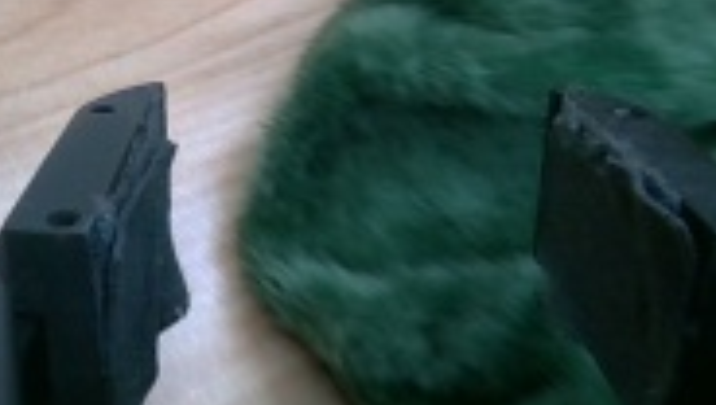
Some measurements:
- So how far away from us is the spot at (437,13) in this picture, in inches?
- 5.6 inches
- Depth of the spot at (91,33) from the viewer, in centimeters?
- 13.2 centimeters
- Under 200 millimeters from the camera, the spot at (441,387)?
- yep
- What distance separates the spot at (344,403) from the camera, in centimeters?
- 12.6 centimeters
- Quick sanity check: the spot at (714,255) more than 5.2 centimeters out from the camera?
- yep
